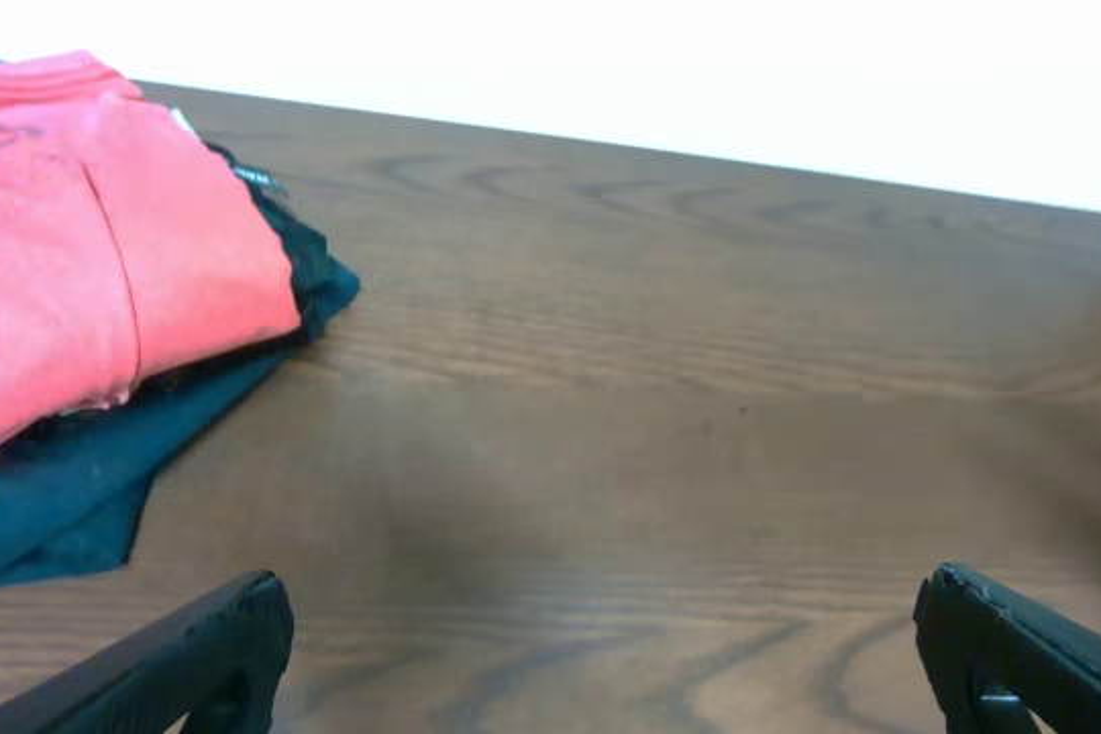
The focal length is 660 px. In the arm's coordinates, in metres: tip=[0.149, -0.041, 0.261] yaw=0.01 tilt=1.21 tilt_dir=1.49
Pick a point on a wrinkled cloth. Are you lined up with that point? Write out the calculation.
Wrinkled cloth: at (119, 264)
Spot straight below the gripper: below the picture
Gap right in the picture: about -0.185 m
Gap up in the picture: about 0.187 m
Picture right, in the arm's axes = (cos(yaw), sin(yaw)) = (cos(0.01), sin(0.01)) = (1.000, 0.010)
Picture up, in the arm's axes = (-sin(yaw), cos(yaw)) = (-0.010, 1.000)
Move = gap right * picture right + gap up * picture up = -0.185 * (1.000, 0.010) + 0.187 * (-0.010, 1.000) = (-0.187, 0.185) m
Target = tip + move = (0.149, -0.041) + (-0.187, 0.185) = (-0.038, 0.144) m
Length of the move = sqrt((-0.187)^2 + 0.185^2) = 0.263 m
Lined up (within 0.02 m)? 0.263 >= 0.02, so no
